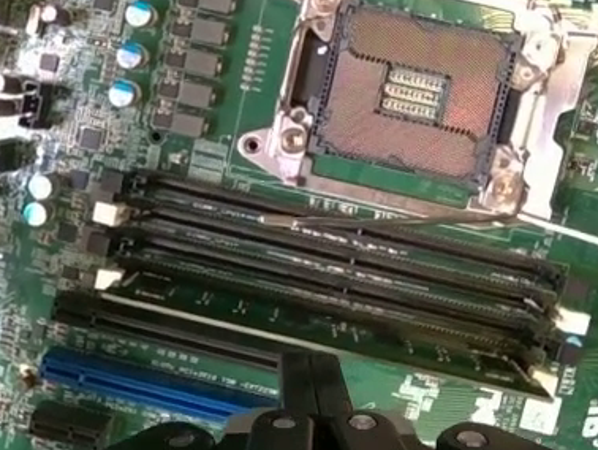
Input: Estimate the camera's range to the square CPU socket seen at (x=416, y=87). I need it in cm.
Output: Approximately 20.4cm.
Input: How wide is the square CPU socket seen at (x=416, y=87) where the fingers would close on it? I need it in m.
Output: Approximately 0.058m.
